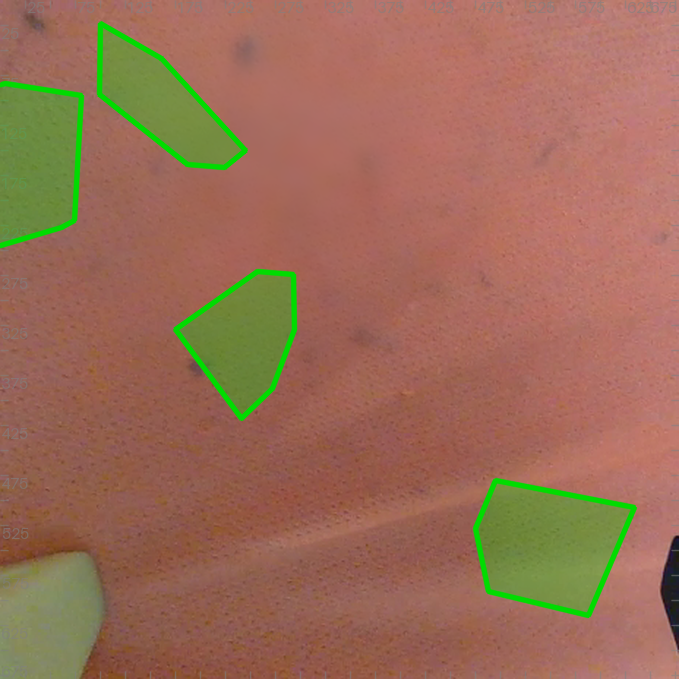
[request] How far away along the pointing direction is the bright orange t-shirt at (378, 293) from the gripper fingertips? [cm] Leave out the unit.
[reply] 2.5
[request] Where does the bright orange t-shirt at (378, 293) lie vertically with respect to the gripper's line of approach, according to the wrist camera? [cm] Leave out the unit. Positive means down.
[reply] -3.8
